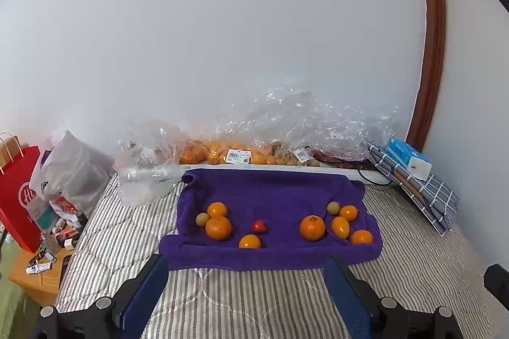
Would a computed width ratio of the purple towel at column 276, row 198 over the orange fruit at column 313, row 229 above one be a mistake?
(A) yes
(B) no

(B)

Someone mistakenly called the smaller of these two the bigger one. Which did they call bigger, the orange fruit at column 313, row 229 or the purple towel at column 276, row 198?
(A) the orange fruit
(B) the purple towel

(A)

